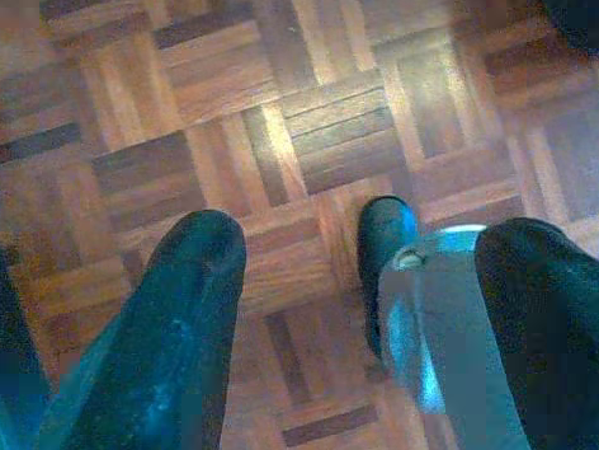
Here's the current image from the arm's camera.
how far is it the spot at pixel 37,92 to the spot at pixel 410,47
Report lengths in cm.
It comes to 46.6cm.
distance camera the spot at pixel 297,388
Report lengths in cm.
About 66.0cm from the camera.
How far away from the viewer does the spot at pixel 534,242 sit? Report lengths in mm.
It's roughly 85mm from the lens.
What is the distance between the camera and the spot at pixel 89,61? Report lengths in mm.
635mm.
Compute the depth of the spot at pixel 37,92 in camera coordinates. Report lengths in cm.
Roughly 64.2cm.
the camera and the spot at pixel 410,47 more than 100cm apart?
No
